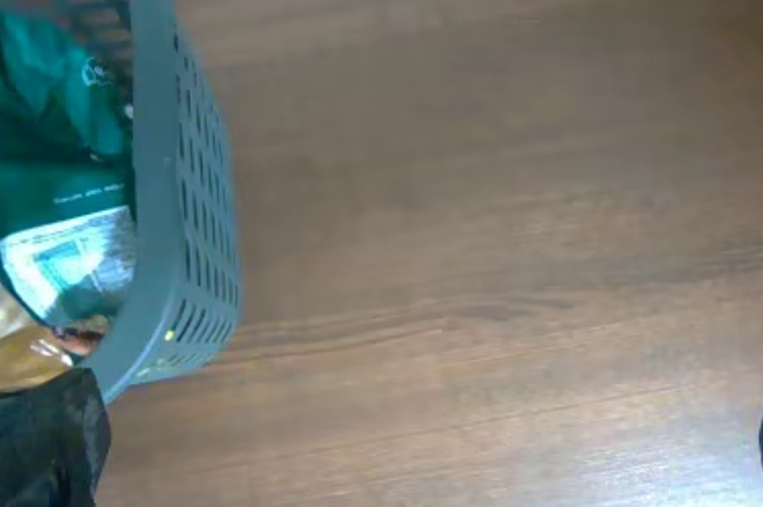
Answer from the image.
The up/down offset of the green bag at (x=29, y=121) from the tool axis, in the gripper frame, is 4.9 cm down.
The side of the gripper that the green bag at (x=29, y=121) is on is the left.
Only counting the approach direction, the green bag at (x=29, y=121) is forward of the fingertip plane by 23.8 cm.
